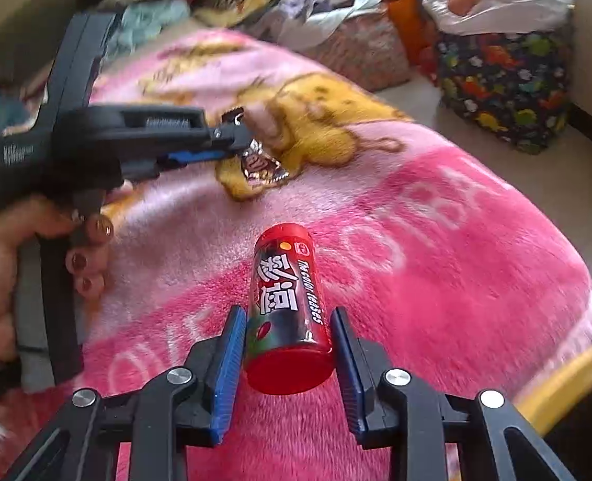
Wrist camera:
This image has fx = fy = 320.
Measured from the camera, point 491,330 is fifteen centimetres away.
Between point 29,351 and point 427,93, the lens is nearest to point 29,351.
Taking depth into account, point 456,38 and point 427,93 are forty-one centimetres apart.
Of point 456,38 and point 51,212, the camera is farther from point 456,38.
